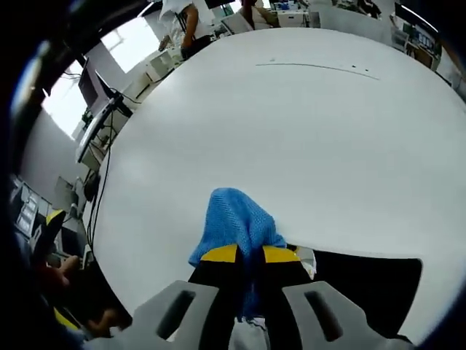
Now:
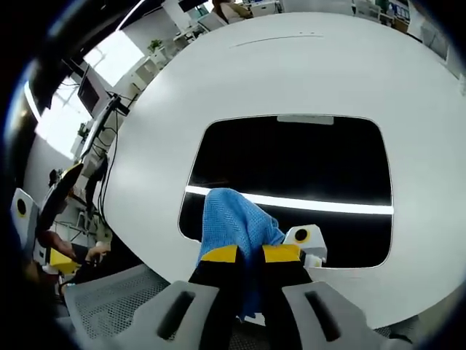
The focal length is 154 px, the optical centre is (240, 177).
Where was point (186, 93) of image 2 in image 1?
[200, 131]
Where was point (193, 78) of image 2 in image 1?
[211, 103]
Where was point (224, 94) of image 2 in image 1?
[260, 163]
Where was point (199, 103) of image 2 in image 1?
[218, 165]
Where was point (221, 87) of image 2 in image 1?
[255, 143]
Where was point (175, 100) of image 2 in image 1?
[182, 136]
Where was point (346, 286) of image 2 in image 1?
out of view
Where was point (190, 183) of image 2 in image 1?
hidden
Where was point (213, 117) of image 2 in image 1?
hidden
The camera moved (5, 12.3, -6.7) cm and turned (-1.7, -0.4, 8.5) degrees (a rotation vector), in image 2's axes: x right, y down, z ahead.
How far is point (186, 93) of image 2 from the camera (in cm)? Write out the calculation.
Match in image 1: (200, 131)
Lens distortion: too large to triangulate
Estimated depth: about 30.1 cm
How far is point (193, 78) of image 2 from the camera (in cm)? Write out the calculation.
Match in image 1: (211, 103)
Lens distortion: too large to triangulate
Estimated depth: about 32.9 cm
